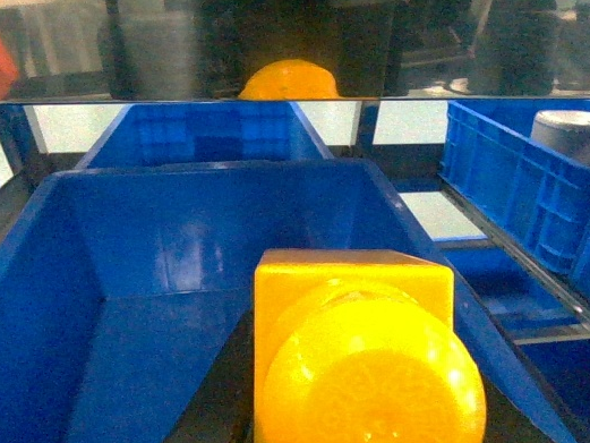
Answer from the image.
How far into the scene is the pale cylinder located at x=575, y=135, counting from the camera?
831 mm.
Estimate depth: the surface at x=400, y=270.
70 mm.
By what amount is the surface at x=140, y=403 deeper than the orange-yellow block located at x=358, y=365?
382 mm.
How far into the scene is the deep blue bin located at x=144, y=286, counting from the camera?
563 mm.
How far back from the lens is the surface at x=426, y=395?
60 mm.
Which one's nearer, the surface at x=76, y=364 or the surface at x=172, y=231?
The surface at x=76, y=364.
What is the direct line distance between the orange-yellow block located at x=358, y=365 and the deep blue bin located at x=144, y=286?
544 mm.
